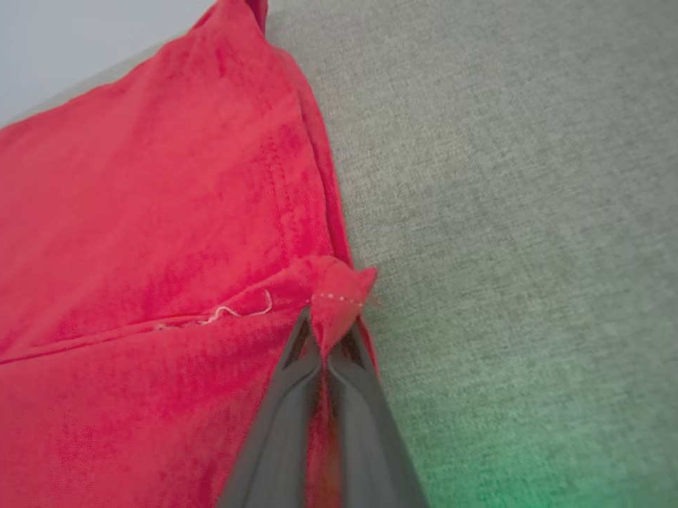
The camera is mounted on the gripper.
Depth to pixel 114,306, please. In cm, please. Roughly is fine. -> 12 cm.
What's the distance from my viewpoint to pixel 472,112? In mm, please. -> 124 mm.
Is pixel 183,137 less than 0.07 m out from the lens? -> No.
